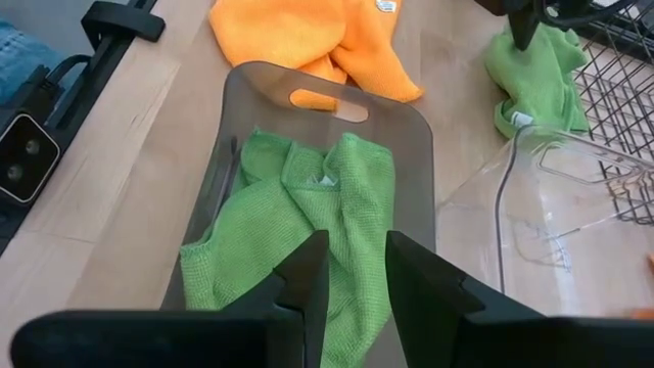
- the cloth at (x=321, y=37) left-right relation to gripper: left
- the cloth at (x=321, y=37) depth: 30 centimeters
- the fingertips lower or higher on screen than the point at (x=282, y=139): lower
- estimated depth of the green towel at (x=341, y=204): 20 centimeters
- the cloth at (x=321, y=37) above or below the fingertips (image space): above
